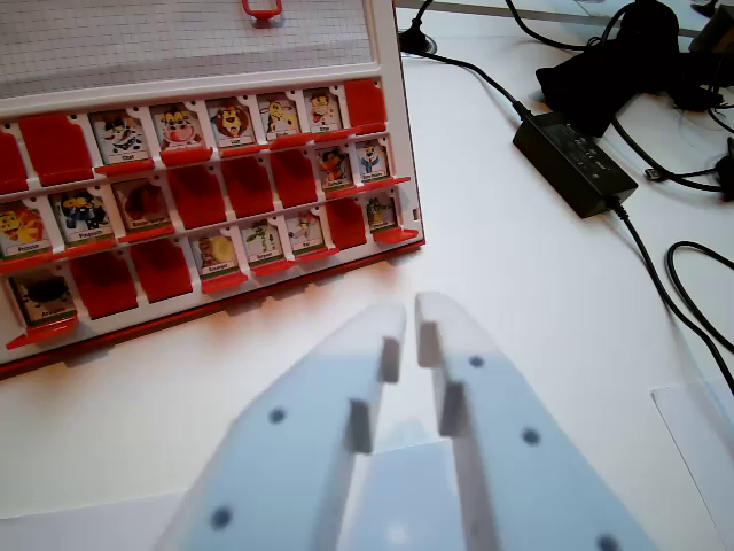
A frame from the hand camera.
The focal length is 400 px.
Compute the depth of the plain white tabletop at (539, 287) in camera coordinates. 33 cm
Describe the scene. A game board with animal cards and red flaps sits on a white table at the upper left. Black cables and a power adapter lie on the right, with a few sheets of paper near the bottom. A pale two-fingered gripper reaches in from below.
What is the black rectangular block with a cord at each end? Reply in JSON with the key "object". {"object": "power adapter"}
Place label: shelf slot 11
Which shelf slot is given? Slot 11
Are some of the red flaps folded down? Yes, several of the red flaps are folded down.
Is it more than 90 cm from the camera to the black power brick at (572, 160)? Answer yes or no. No
